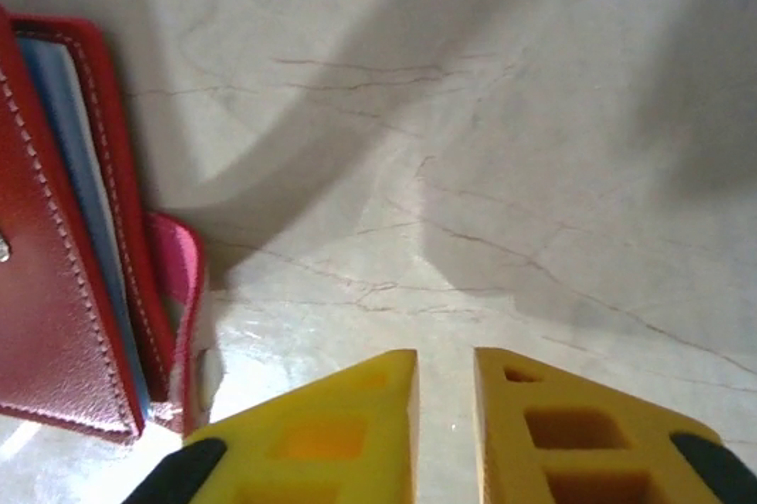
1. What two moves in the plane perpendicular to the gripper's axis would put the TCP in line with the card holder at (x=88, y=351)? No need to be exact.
The sideways and vertical offset from the gripper's axis to the card holder at (x=88, y=351) is 8 cm to the left and 2 cm down.
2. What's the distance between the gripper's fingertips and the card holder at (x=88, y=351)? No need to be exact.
From the end effector fingertips to the card holder it is 9 cm.
